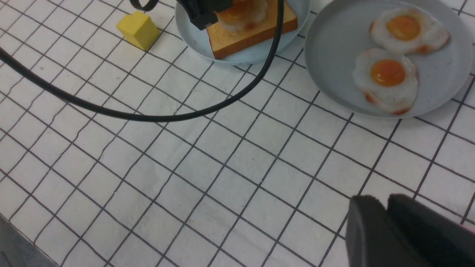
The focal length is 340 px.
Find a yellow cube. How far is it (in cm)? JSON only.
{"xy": [136, 26], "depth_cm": 45.6}
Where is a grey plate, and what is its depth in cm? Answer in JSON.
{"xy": [338, 38], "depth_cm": 43.4}
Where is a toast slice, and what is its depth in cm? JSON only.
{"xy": [228, 42], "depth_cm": 44.1}
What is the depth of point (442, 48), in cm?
40.6
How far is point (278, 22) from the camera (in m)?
0.407
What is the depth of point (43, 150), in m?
0.449
